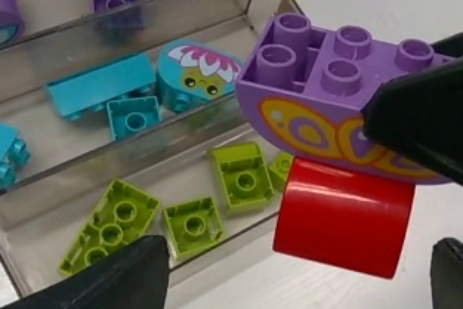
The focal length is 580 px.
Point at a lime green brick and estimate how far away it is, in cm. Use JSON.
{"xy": [193, 225], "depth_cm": 36.2}
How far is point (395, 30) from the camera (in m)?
0.49
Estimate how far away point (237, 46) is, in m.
0.43
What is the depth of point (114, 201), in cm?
35.1
